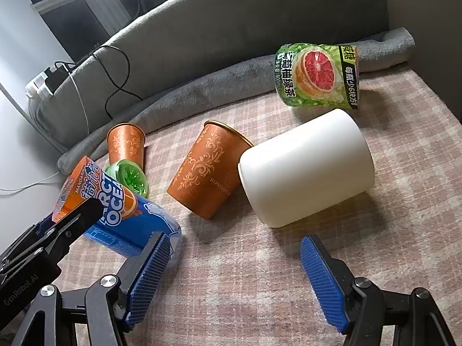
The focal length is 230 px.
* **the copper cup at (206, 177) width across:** 57 mm.
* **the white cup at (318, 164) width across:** 66 mm.
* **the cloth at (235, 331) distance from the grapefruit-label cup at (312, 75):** 259 mm.
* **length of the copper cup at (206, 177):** 85 mm.
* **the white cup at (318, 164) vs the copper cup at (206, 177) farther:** The copper cup.
